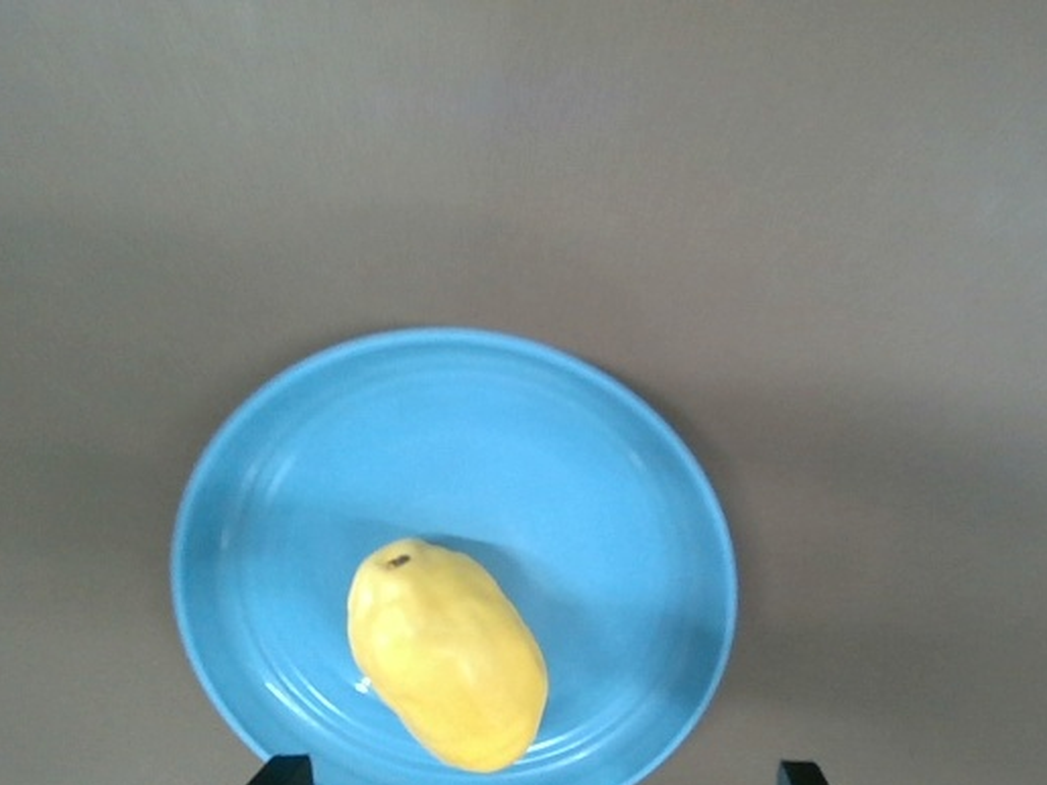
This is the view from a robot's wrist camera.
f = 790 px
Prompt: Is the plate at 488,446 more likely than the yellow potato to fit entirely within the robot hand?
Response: no

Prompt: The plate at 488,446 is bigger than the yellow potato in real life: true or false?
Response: true

